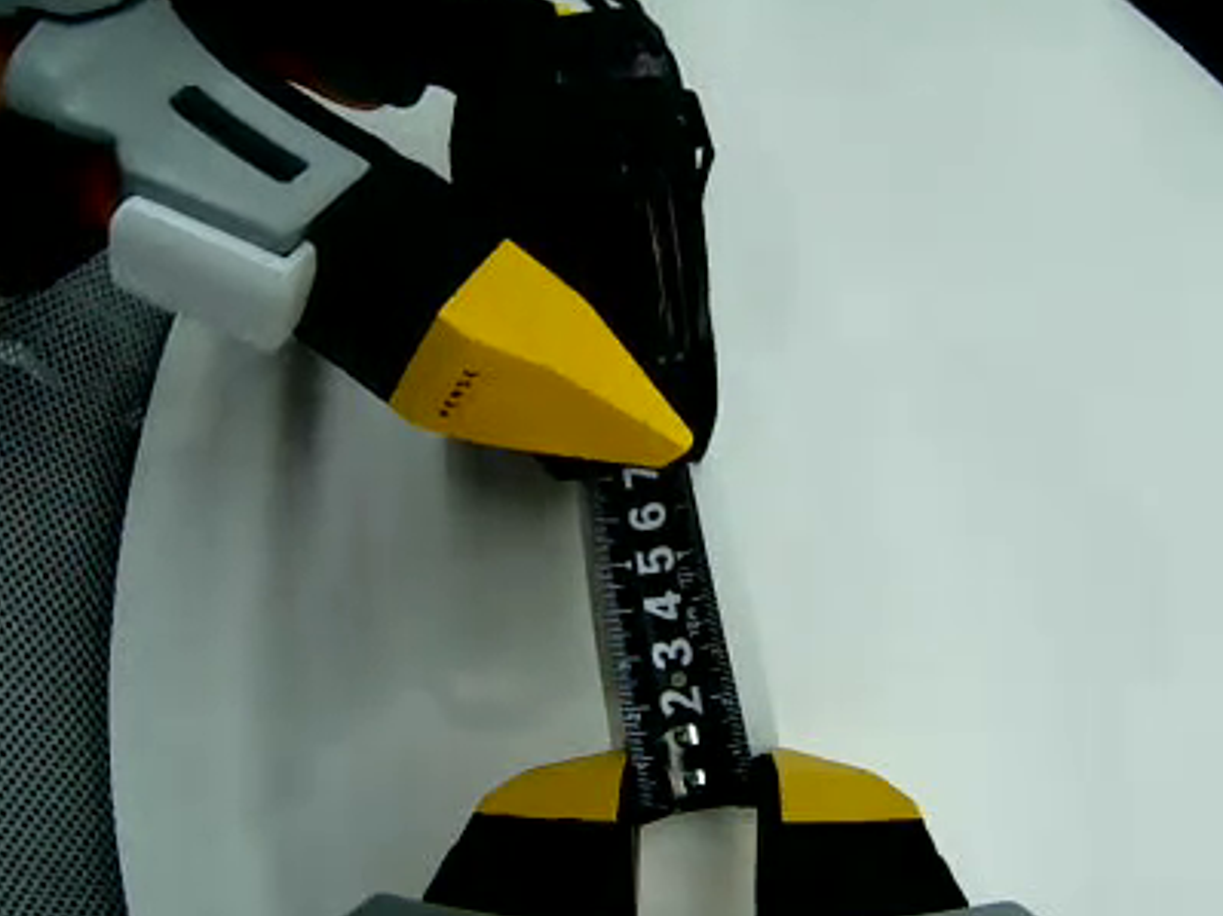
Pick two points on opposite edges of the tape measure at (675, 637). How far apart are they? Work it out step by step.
True span ~ 2.2 cm
Endpoints: (603, 650), (721, 630)
Span in the image = sqrt((721 - 603)**2 + (650 - 630)**2) = 120 px
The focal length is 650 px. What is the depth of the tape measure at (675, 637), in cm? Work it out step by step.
Distance from the camera = focal length * true span / span in the image = 650 * 2.2 / 120 = 11.9 cm
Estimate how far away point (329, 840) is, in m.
0.12
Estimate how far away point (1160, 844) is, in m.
0.11
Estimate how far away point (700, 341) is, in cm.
12.7
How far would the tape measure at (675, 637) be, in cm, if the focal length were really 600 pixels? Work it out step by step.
Distance from the camera = focal length * true span / span in the image = 600 * 2.2 / 120 = 11.0 cm
